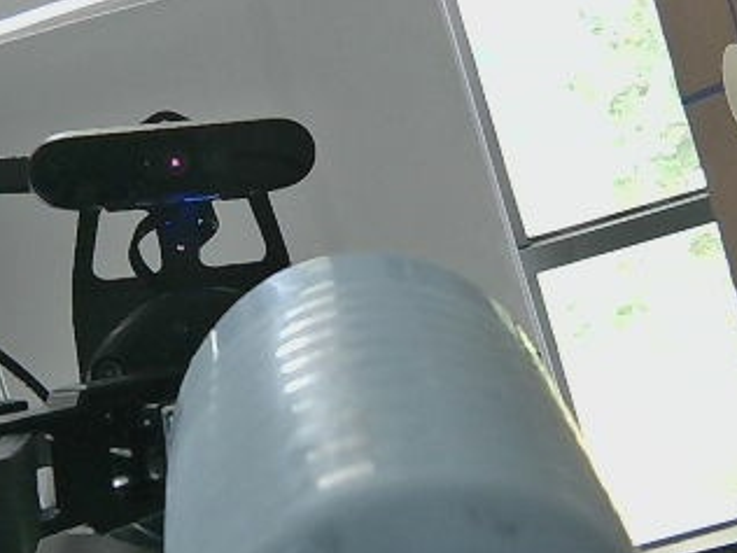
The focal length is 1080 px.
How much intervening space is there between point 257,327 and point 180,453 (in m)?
0.02

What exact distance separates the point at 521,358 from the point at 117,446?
13.8cm

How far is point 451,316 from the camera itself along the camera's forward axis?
0.15 meters

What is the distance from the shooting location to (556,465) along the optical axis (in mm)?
127

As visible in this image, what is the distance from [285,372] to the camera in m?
0.14

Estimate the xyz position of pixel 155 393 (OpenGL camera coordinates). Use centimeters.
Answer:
(-5.5, -3.0, -27.6)

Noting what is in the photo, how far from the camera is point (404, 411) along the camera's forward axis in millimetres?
127

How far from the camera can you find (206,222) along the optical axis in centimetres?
33.4

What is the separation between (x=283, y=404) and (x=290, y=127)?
0.674ft

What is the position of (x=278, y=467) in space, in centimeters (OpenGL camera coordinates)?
(-1.0, -2.1, -12.0)

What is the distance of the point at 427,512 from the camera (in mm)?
112

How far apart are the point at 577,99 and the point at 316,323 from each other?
8.075 feet

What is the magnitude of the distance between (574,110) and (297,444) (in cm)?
248.5

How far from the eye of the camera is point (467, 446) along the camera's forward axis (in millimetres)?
122

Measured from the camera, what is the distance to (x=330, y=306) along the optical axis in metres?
0.15

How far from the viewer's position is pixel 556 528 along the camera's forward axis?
0.385ft

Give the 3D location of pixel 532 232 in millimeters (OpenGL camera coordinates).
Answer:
(386, 104, -2556)
